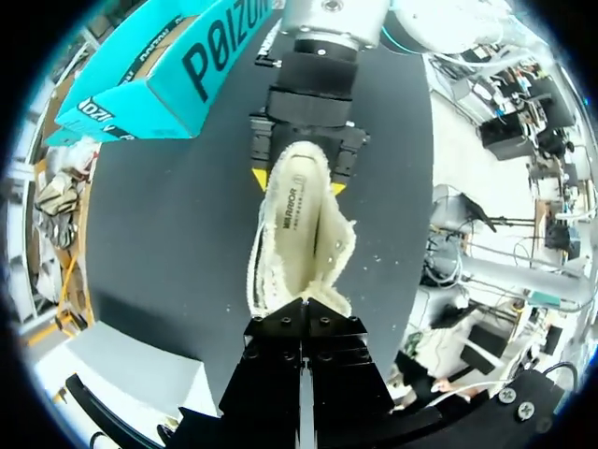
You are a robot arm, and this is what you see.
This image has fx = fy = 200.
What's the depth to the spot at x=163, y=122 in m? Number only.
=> 0.180
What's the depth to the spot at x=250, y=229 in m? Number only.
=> 0.264
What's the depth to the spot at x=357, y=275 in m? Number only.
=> 0.295
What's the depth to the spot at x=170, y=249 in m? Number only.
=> 0.243
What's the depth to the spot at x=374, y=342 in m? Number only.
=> 0.310
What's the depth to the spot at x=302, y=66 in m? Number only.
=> 0.115
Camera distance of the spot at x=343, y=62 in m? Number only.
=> 0.107
